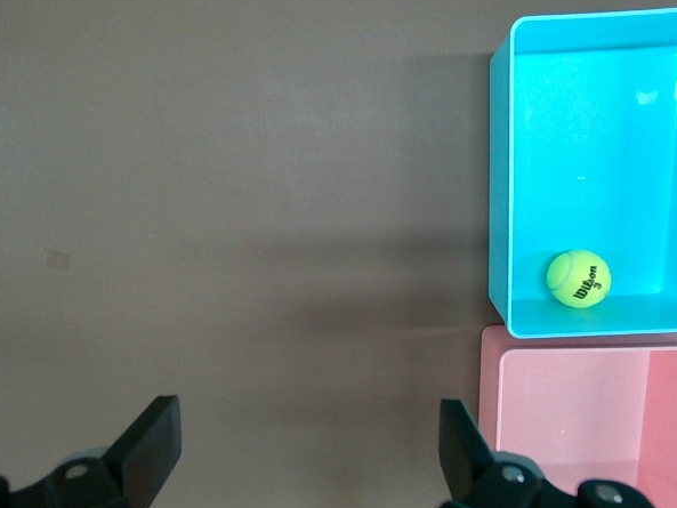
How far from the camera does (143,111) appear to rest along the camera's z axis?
1.754 feet

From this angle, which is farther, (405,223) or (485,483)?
(405,223)

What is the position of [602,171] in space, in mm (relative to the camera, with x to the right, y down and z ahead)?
(320, -100, 528)

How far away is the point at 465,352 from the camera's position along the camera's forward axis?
0.576 meters

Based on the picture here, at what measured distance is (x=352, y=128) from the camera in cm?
53.0

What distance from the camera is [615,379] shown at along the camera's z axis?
574mm

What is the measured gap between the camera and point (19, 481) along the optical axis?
2.085ft

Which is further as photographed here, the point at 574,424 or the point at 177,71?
the point at 574,424

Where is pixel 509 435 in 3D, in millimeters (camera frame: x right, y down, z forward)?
(231, 245, 591)

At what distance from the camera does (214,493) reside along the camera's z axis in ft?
2.064

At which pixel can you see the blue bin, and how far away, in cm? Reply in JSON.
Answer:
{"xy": [500, 179], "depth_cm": 47.4}

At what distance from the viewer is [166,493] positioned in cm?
63.2

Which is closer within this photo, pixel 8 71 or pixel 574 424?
pixel 8 71

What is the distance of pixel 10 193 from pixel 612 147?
2.456ft

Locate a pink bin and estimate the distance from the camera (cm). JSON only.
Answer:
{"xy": [569, 432], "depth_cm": 58.8}

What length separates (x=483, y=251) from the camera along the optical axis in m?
0.551

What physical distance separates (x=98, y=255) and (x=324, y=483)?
0.435 m

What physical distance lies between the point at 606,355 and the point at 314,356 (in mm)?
382

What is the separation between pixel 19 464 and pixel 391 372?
0.543 m

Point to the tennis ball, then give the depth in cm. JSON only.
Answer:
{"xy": [578, 279], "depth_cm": 49.5}
